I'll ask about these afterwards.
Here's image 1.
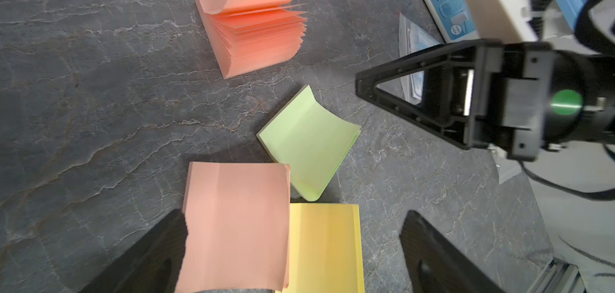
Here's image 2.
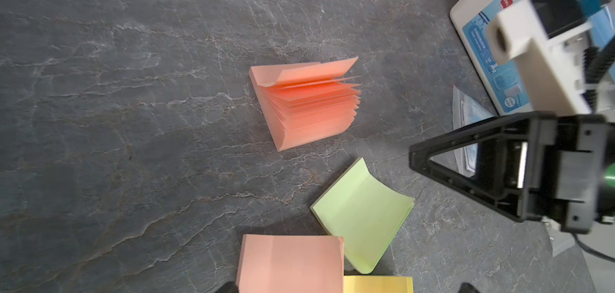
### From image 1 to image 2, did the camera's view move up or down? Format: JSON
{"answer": "up"}

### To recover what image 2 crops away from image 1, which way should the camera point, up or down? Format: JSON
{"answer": "down"}

